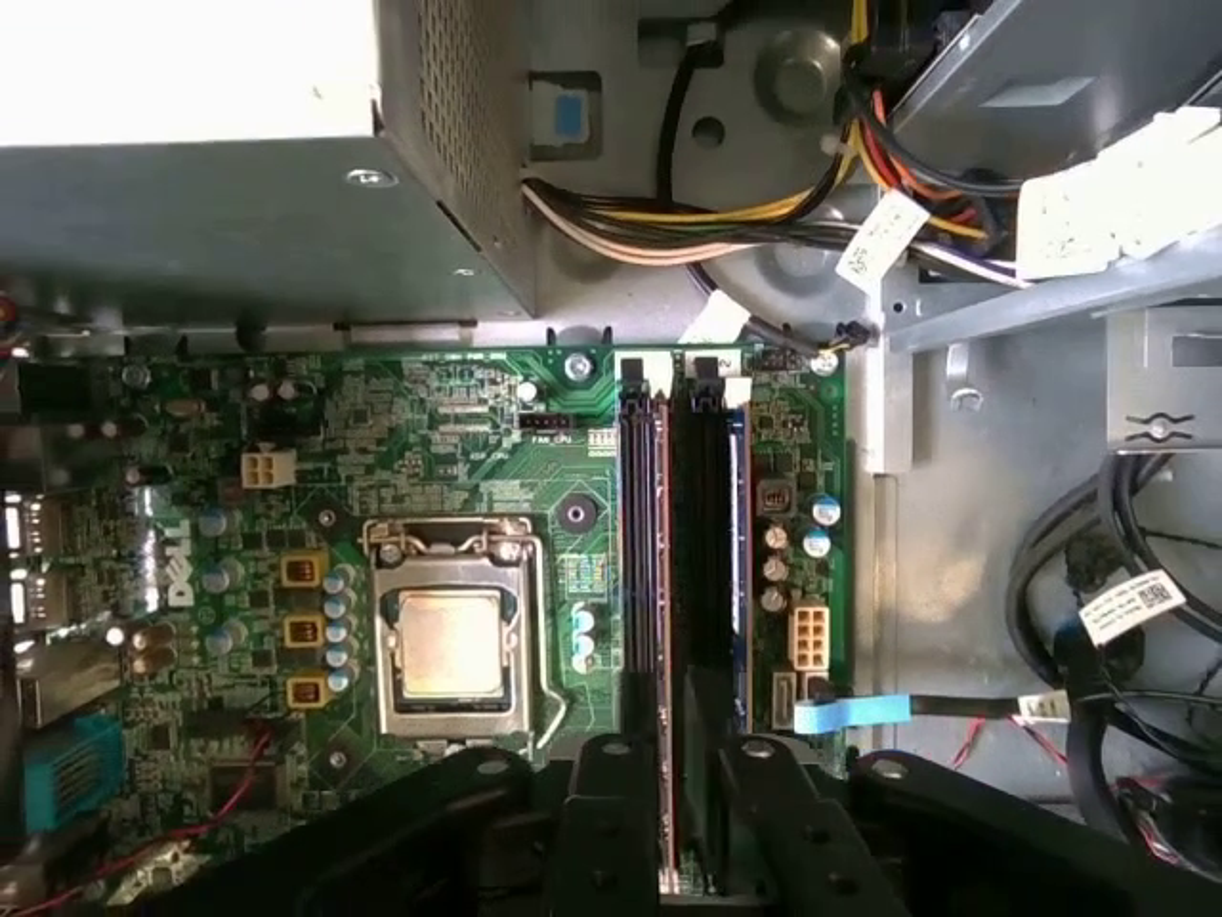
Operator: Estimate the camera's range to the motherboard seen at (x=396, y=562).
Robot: Estimated at 22.5 cm.
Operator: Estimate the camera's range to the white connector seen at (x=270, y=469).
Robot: Estimated at 21.5 cm.
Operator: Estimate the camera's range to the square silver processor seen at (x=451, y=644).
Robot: Estimated at 22.3 cm.
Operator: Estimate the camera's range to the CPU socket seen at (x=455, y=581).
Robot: Estimated at 22.2 cm.
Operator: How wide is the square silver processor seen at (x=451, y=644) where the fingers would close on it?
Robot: Roughly 3.1 cm.
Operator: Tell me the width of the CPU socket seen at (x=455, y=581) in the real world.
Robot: About 4.7 cm.
